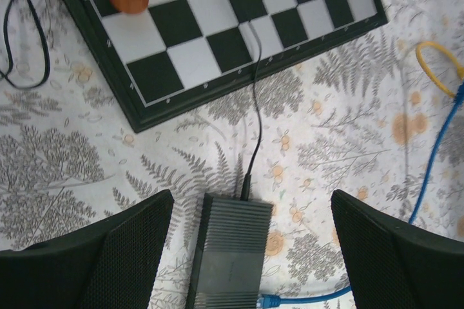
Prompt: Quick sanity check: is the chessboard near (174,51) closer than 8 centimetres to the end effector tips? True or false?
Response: false

